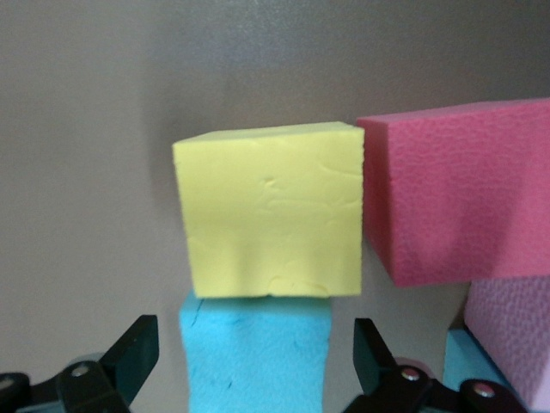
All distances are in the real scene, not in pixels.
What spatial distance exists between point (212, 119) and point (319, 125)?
5.5 centimetres

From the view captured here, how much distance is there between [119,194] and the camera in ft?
0.589

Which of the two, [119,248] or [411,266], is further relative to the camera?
[119,248]

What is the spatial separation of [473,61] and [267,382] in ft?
0.547

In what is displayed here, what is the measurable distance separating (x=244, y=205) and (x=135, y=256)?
4.18 inches

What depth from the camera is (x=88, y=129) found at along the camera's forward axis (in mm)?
171

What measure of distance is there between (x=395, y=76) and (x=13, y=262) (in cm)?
23.5

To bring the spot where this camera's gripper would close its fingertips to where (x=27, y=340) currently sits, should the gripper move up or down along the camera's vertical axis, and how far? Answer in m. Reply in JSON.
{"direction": "down", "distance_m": 0.021}

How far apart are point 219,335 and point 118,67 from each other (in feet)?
0.441

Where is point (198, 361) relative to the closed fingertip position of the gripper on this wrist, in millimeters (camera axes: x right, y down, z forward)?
(-21, -1, -31)

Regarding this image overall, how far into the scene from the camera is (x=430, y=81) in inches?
6.07

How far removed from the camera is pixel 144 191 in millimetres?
178

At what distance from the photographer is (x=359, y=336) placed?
14.0 cm

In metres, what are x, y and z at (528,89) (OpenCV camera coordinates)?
(0.115, -0.056, 0.152)

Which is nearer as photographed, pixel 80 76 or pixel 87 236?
pixel 80 76

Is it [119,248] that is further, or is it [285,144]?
[119,248]

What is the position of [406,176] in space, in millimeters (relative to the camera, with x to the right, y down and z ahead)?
(42, -11, 109)

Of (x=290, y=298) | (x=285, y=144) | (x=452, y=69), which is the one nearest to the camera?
(x=285, y=144)

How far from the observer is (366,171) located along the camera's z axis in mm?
139

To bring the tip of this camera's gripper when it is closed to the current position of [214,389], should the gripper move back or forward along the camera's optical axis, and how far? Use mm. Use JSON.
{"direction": "back", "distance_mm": 27}

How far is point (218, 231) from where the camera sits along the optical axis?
119 mm

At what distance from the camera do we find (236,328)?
0.127 metres

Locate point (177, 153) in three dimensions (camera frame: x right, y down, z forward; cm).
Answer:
(-3.4, -1.9, 11.1)

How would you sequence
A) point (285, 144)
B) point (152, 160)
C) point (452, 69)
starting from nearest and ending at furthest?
point (285, 144)
point (452, 69)
point (152, 160)

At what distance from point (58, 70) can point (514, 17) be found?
0.213 m

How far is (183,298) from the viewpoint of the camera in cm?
19.6

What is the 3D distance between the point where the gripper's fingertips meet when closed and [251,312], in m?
0.045
